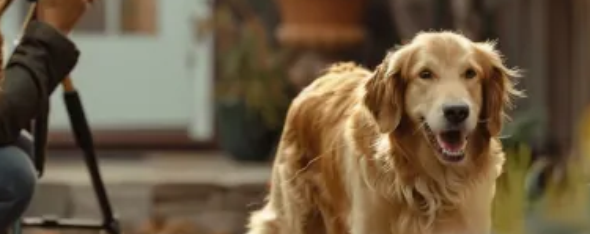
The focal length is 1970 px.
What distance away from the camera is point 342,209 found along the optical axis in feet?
13.8

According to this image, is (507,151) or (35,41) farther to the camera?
(507,151)

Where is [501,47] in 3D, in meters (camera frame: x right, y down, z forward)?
(0.93, -0.31, 8.92)

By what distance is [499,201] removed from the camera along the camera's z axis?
14.3 ft

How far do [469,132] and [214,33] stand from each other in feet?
16.9

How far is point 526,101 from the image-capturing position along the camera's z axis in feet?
27.1

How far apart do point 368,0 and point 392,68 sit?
5303 mm

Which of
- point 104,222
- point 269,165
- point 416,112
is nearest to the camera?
point 416,112

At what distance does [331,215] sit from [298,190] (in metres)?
0.12

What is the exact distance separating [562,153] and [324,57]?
4.49 ft

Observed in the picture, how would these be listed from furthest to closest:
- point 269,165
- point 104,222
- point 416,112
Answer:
point 269,165 → point 104,222 → point 416,112

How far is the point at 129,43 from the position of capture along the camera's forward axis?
891 cm

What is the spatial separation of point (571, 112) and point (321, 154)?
150 inches

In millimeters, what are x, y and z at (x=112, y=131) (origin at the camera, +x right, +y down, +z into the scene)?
(-828, 65, 8926)

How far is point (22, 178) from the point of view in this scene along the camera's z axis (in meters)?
4.08

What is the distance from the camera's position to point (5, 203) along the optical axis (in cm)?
405

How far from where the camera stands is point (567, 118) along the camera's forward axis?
7.96 metres

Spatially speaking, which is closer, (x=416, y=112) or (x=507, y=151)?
(x=416, y=112)

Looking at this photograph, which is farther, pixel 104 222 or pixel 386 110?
pixel 104 222

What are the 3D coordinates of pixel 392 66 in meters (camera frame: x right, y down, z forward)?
(0.19, -0.10, 3.86)

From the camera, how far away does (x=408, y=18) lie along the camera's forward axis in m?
8.93

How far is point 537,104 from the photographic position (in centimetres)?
818

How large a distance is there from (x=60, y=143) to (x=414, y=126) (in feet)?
16.5
